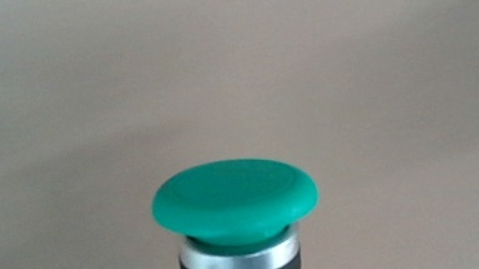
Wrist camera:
the green-capped button, width
4.0 centimetres.
